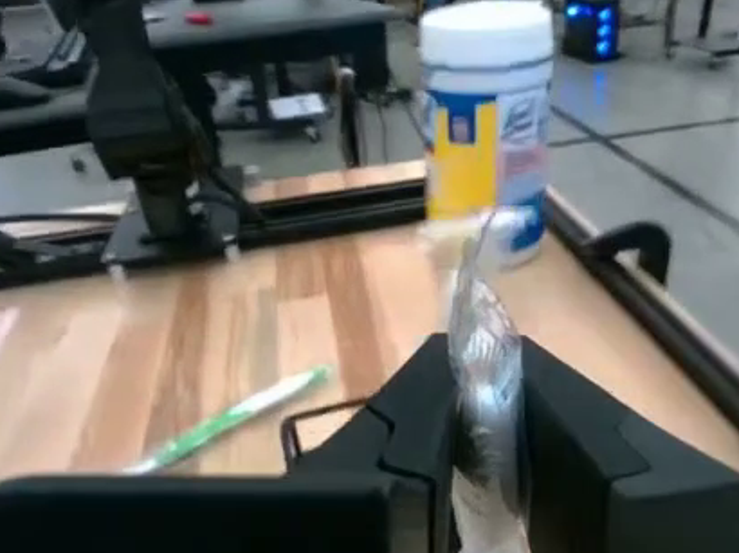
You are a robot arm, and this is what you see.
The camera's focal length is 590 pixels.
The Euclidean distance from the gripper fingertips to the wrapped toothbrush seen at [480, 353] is 21 mm.
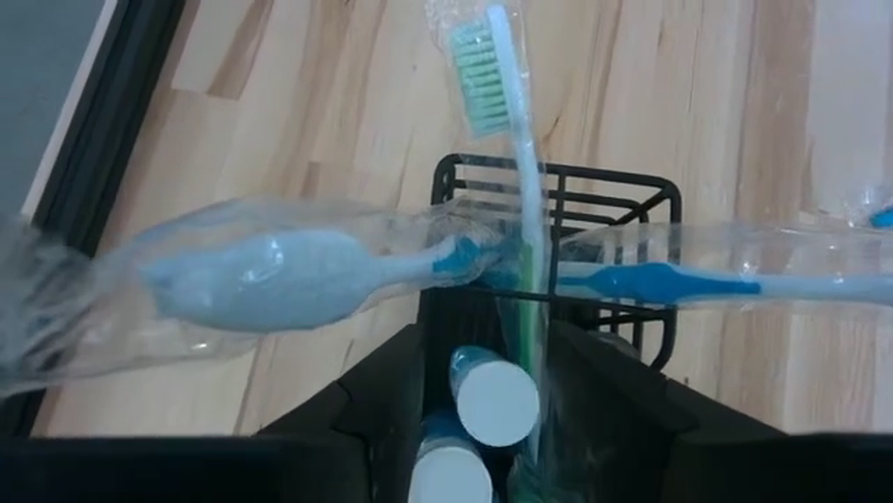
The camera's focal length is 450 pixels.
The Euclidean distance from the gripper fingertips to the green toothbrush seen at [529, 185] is 46 mm.
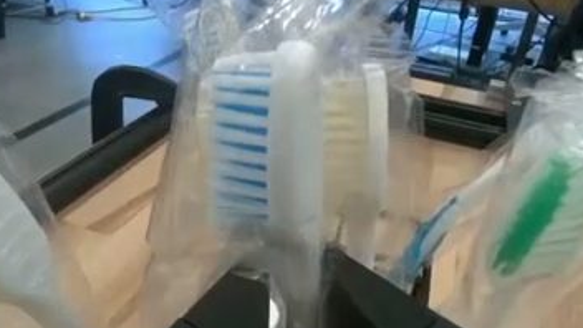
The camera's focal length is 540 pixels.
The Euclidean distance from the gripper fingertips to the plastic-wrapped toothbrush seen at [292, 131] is 32 mm.
